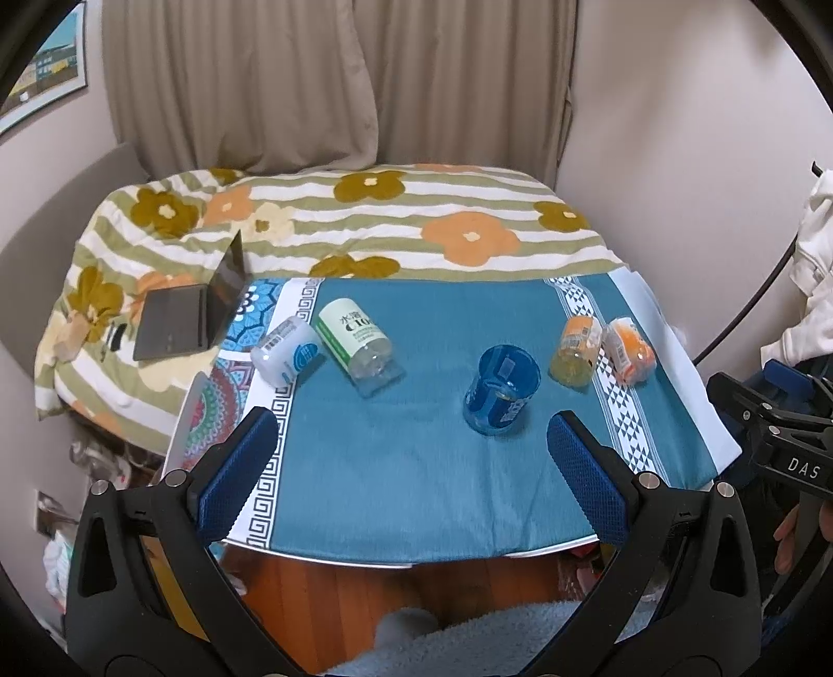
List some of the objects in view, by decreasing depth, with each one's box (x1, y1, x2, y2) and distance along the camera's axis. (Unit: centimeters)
- beige curtain: [354, 0, 577, 186]; 113.3 cm
- floral striped blanket: [35, 165, 622, 454]; 97.0 cm
- black laptop: [133, 231, 248, 361]; 66.4 cm
- clear plastic bottle: [549, 316, 602, 388]; 35.6 cm
- clear plastic bottle: [602, 317, 657, 386]; 35.2 cm
- blue plastic cup: [463, 345, 541, 435]; 35.1 cm
- clear plastic bottle: [314, 298, 402, 397]; 34.8 cm
- clear plastic bottle: [250, 316, 321, 389]; 34.0 cm

